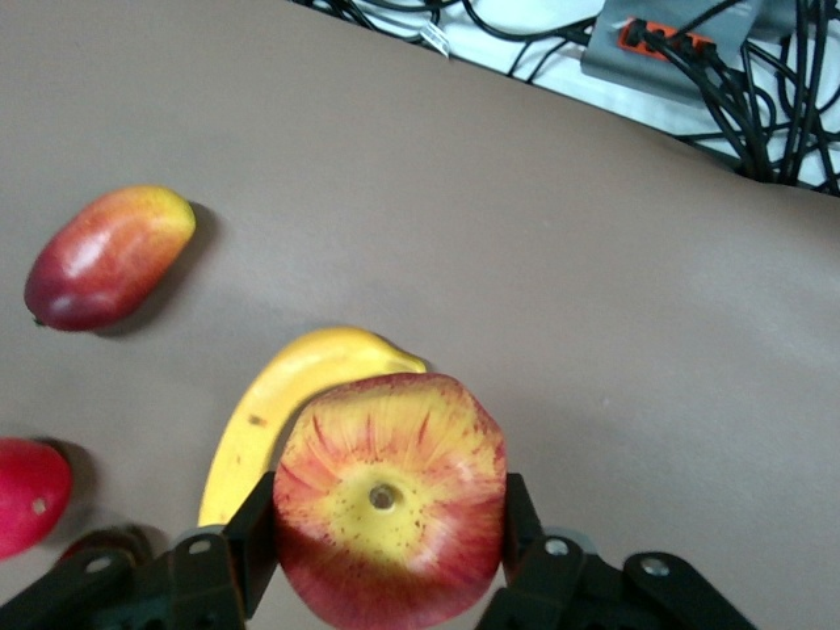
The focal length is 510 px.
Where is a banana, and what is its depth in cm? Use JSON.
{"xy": [282, 408], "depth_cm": 32.3}
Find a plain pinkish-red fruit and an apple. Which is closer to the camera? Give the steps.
Plain pinkish-red fruit: pixel (25, 494), depth ≈ 31.0 cm
Apple: pixel (389, 504), depth ≈ 12.9 cm
Comparison: 12.9 < 31.0
Closer to the camera: apple
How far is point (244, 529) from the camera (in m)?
0.123
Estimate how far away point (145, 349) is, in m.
0.364
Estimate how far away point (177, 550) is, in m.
0.111
